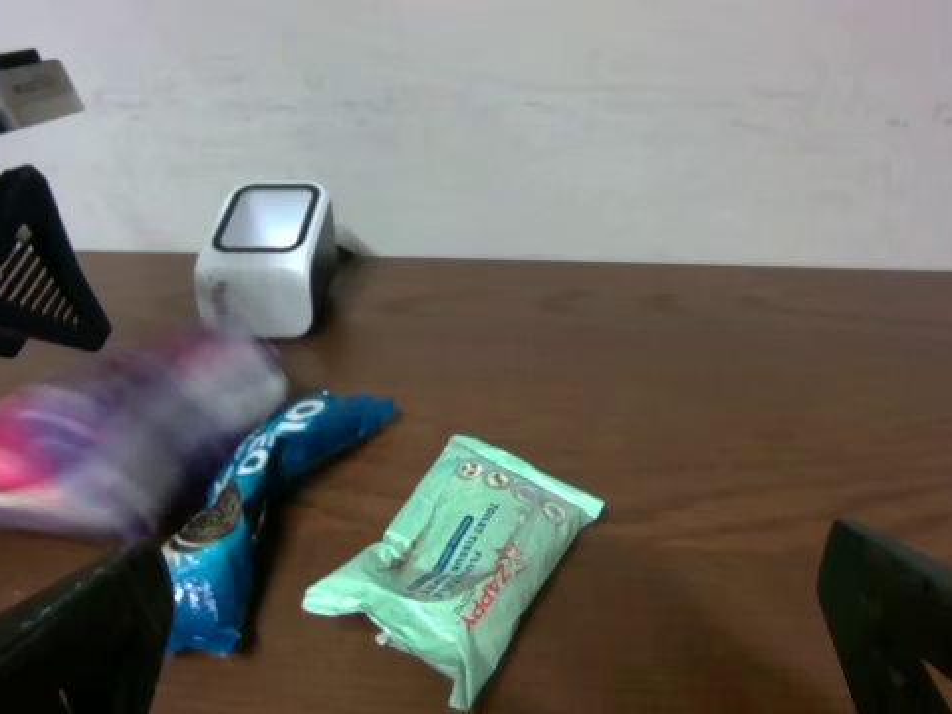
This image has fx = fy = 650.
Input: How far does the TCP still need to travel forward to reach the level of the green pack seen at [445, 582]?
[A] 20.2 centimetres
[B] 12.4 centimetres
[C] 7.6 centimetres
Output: [B] 12.4 centimetres
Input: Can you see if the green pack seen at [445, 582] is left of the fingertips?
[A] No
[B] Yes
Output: [B] Yes
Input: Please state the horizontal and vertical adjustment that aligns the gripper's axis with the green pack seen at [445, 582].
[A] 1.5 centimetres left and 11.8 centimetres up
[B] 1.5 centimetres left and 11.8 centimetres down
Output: [B] 1.5 centimetres left and 11.8 centimetres down
